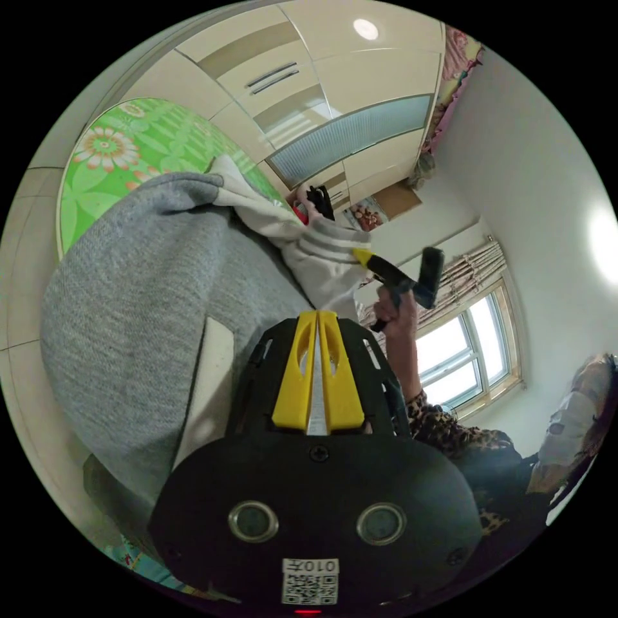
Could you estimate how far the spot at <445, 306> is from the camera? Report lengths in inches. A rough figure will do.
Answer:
About 81 in.
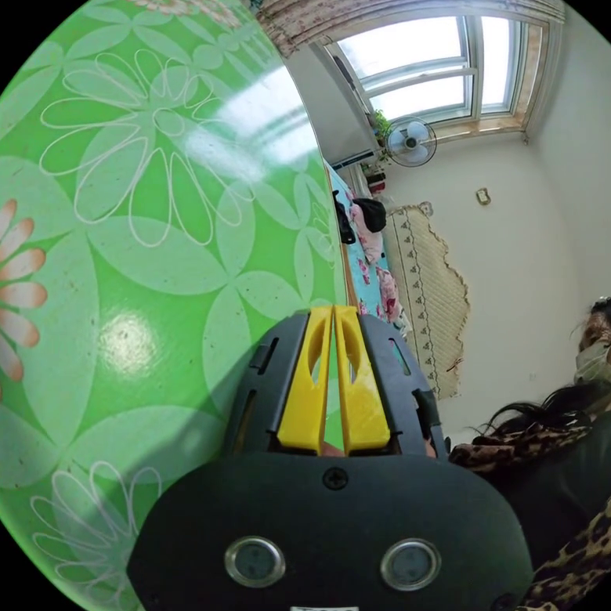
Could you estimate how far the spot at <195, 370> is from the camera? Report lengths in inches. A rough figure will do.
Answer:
About 6 in.
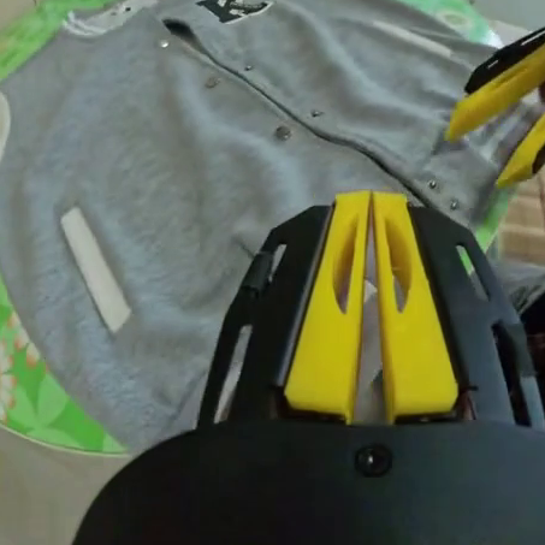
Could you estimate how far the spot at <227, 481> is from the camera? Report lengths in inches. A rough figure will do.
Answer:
About 2 in.
